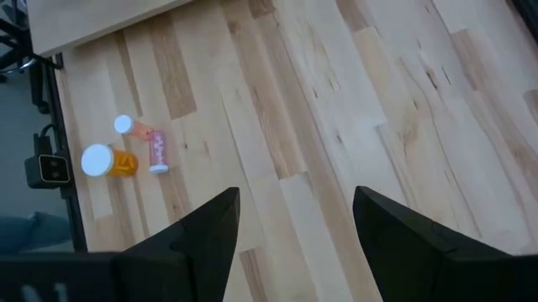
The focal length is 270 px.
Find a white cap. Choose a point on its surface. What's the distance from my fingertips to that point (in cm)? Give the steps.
Where the fingertips would meet: pixel (299, 199), depth ≈ 10.9 cm
White cap: pixel (97, 155), depth ≈ 36.8 cm
Forward = object depth − fingertip depth = 36.8 − 10.9 = 25.9 cm
Right of the fingertips ≈ -24.9 cm
Down from the fingertips ≈ -1.5 cm
Distance = √(forward² + right² + down²) = √(25.9² + (-24.9)² + (-1.5)²) = 36.0 cm
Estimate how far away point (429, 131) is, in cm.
37.7
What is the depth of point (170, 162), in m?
0.42
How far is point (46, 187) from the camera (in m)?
0.41
